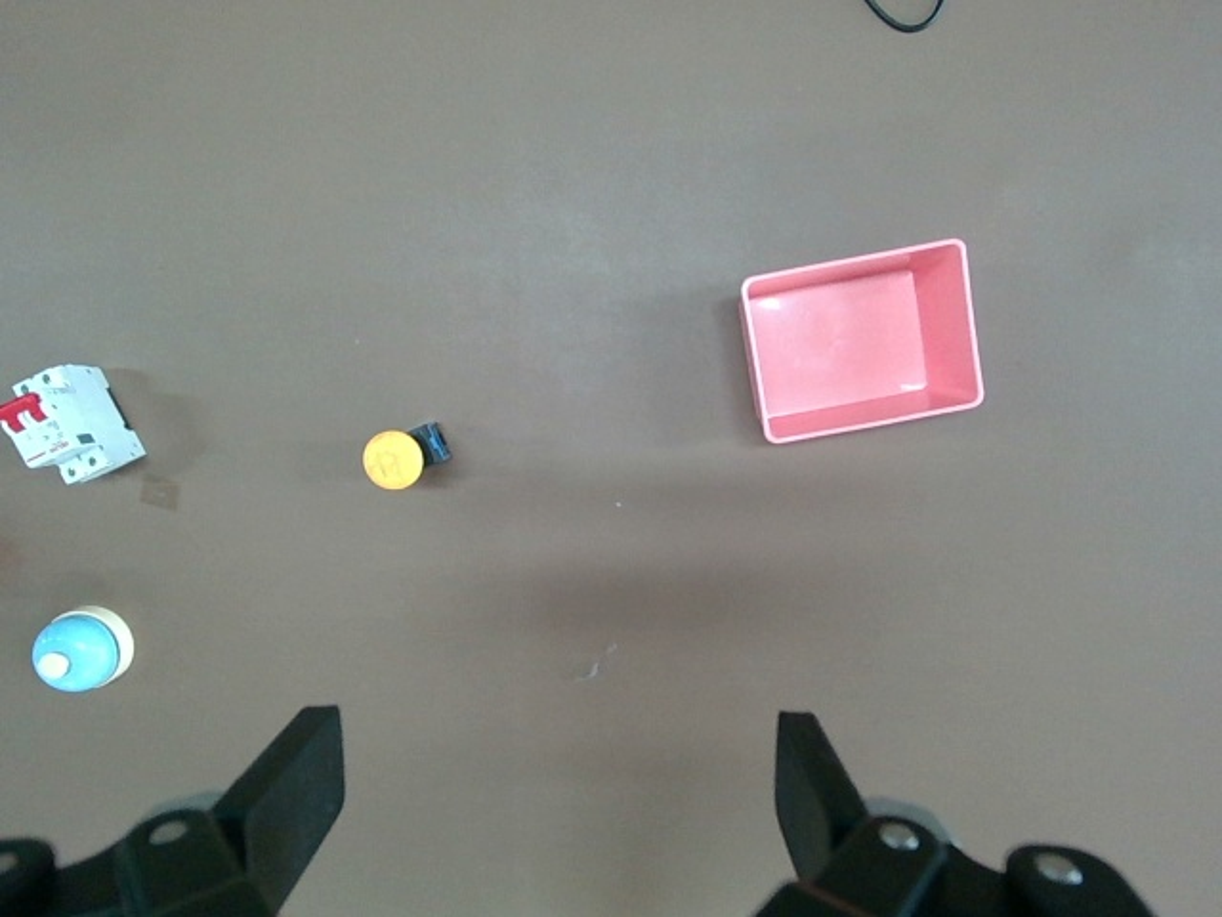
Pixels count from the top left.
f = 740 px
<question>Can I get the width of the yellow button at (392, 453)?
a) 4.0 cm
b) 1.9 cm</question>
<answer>a</answer>
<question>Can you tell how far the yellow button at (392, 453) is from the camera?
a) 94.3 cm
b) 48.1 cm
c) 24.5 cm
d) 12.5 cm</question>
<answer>b</answer>
